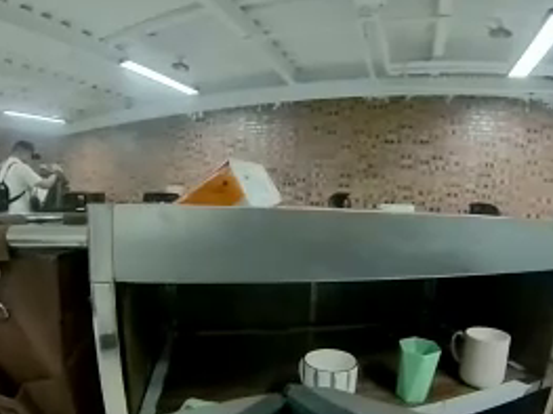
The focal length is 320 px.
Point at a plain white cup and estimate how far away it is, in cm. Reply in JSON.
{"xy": [326, 368], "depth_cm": 42.4}
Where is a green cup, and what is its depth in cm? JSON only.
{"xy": [419, 354], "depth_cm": 45.5}
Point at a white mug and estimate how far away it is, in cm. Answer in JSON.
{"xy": [484, 349], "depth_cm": 48.7}
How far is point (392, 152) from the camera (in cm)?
371.8
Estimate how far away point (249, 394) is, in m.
0.491
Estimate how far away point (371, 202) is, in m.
3.853
